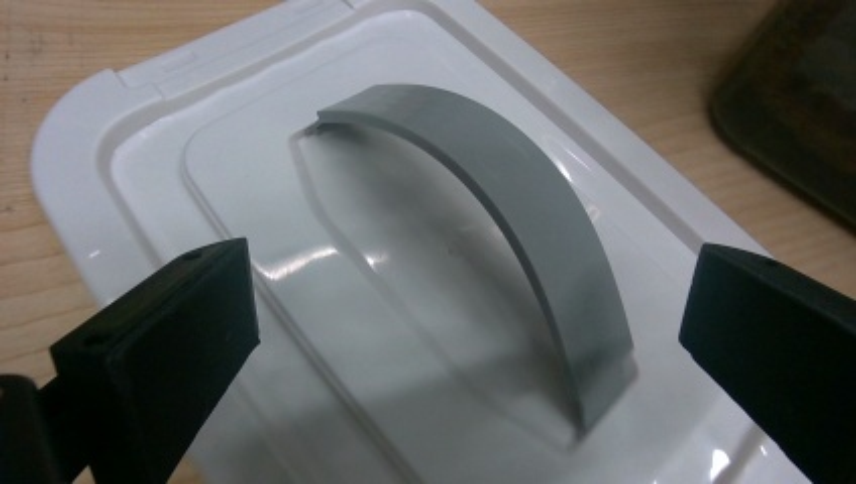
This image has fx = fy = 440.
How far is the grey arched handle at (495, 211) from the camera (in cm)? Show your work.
True size ≈ 12.2 cm
Edge pixels: (387, 85), (633, 371)
Apparent size = √((633 - 387)² + (371 - 85)²) = 377 px
Distance = focal length × true size / apparent size = 440 × 12.2 / 377 = 14.2 cm
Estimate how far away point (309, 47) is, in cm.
17.6
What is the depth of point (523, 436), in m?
0.123
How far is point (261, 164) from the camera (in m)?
0.152
